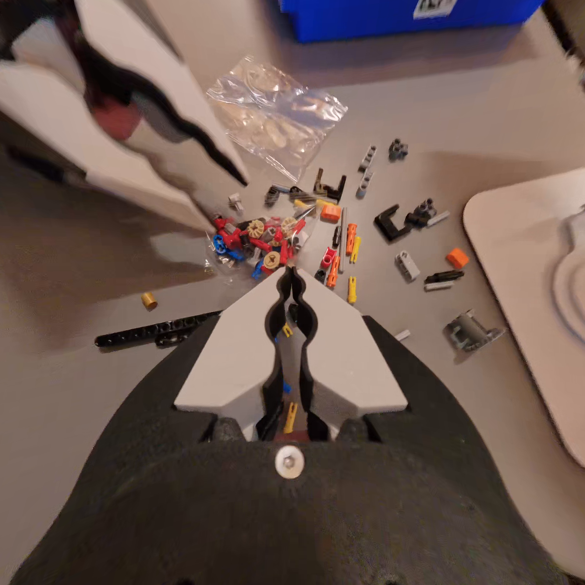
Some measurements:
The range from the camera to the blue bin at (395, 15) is 23.7 centimeters.
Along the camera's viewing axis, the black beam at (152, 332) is 16.6 centimeters out.
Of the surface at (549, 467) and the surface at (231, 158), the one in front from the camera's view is the surface at (231, 158).
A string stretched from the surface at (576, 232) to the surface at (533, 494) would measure 20.8 centimeters.
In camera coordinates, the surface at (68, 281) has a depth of 17.4 centimeters.
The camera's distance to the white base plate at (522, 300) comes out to 19.7 centimeters.
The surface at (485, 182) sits 22.4 centimeters from the camera.
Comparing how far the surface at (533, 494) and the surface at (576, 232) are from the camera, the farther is the surface at (576, 232).
